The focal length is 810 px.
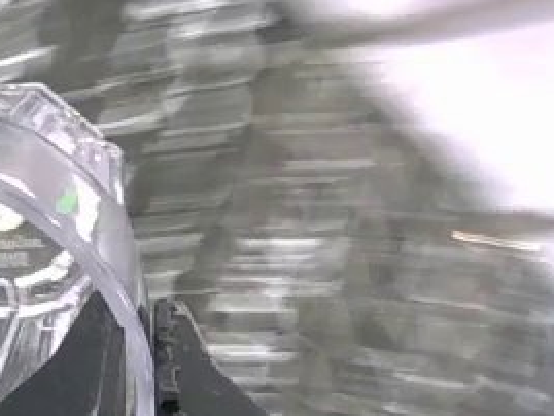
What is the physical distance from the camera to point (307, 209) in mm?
641

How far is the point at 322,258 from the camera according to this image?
2.135 ft

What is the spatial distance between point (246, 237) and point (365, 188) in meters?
0.152

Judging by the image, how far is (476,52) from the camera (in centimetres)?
70.3

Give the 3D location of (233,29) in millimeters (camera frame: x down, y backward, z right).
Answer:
(-131, -591, -33)

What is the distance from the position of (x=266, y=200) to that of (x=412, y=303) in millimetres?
206

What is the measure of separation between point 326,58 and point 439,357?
11.76 inches

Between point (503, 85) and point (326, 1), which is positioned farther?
point (503, 85)

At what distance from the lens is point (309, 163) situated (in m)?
0.646

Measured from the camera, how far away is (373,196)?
0.708 m

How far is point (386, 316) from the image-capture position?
0.711 meters

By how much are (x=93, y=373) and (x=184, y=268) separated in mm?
439

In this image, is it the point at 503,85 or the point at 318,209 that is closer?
the point at 318,209

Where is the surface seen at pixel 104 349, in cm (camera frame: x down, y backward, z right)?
(2.0, -11.4, -2.5)

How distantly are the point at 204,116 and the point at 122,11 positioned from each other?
95 mm

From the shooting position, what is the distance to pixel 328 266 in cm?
65.7

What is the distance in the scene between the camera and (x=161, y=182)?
0.531m

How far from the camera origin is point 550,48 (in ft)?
2.217

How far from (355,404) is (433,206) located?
0.209 m

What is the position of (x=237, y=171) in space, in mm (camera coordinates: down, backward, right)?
(-26, -586, -29)
